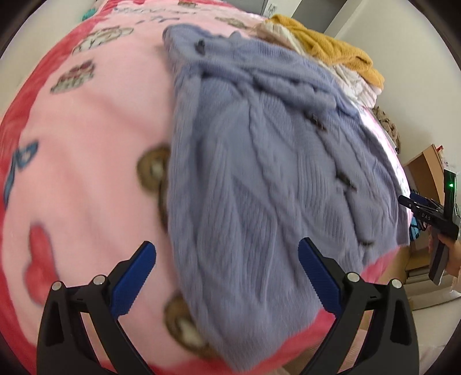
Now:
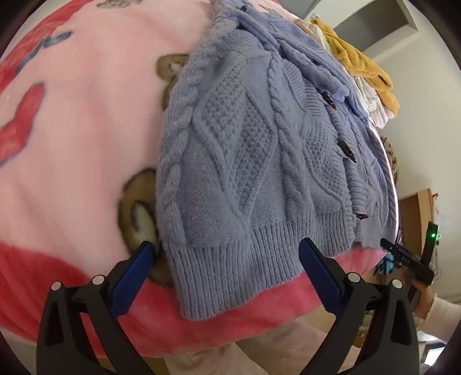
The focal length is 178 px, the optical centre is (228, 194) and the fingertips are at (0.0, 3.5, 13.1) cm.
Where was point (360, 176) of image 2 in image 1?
[363, 196]
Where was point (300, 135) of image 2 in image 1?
[297, 199]
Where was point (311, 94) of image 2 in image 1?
[299, 126]
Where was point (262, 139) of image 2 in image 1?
[262, 228]
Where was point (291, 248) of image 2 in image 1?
[304, 305]
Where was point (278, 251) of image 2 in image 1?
[293, 311]
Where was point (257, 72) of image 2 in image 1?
[240, 139]
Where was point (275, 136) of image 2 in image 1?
[274, 217]
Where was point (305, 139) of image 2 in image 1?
[303, 200]
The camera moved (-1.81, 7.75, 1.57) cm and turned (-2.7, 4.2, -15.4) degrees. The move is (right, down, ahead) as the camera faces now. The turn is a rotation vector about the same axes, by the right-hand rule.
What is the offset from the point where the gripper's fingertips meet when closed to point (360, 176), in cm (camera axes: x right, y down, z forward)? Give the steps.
In image 1: (363, 196)
Lens distortion: too large to triangulate
Depth by eye ≈ 24.0 cm
Right of the camera ≈ 22.6 cm
Down from the camera ≈ -3.1 cm
From the fingertips = (right, down, depth) - fingertips = (22.6, -3.1, 24.0) - (0.0, 3.5, 13.1) = (22.6, -6.6, 10.9) cm
Would the fingertips close on that exact spot? no
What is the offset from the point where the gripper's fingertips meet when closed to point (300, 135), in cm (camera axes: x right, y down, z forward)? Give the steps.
In image 1: (297, 199)
Lens distortion: too large to triangulate
Depth by eye ≈ 17.3 cm
Right of the camera ≈ 7.7 cm
Down from the camera ≈ -6.3 cm
From the fingertips = (right, down, depth) - fingertips = (7.7, -6.3, 17.3) - (0.0, 3.5, 13.1) = (7.7, -9.8, 4.2) cm
Would the fingertips close on that exact spot? no
